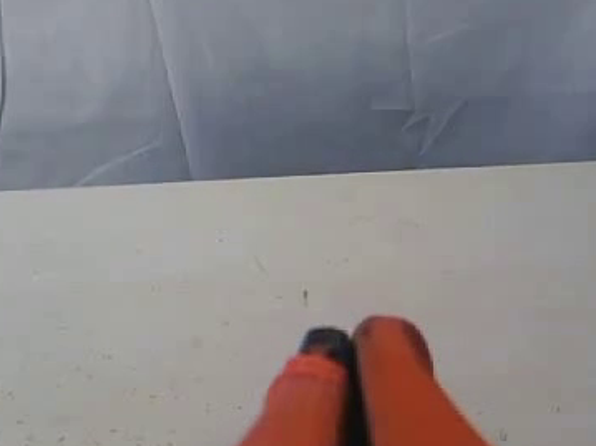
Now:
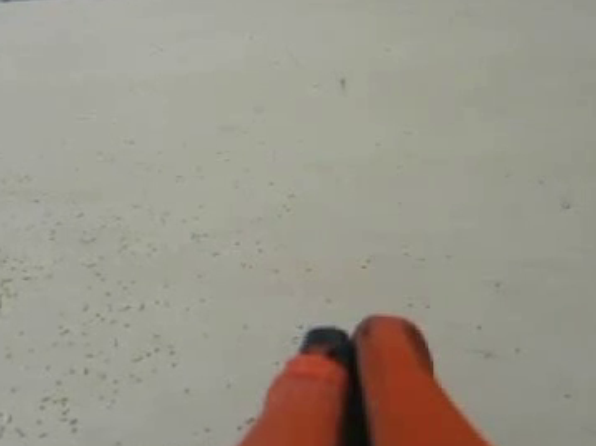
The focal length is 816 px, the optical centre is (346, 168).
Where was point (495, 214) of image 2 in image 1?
out of view
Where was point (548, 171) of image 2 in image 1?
[487, 397]
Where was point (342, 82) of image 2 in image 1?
[305, 292]
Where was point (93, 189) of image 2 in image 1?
[74, 406]
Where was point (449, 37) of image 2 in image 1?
[400, 247]
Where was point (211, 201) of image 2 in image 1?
[184, 421]
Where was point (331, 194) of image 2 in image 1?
hidden
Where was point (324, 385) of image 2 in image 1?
on the gripper
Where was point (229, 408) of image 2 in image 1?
out of view
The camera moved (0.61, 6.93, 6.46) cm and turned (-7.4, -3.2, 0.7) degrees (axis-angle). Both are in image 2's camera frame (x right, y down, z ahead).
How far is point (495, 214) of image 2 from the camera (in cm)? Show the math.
In image 1: out of view, so can't triangulate
Estimated depth ≈ 40.2 cm
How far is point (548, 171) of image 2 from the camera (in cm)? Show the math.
In image 1: (487, 397)
Lens distortion: small
With the camera's turn undone = (487, 397) rotated by (7.4, 3.2, -0.7) degrees = (532, 287)
Parallax in y = 287 − 171 = 116 px
Pixels from centre = 287 − 168 = 119 px
Depth = (focal length × move down − pixels from centre × move ahead) ÷ parallax = (816 × 6.93 − 119 × 6.46) ÷ 116 = (5654.88 − 768.74) ÷ 116 = 4886.14 ÷ 116 = 42.1 cm
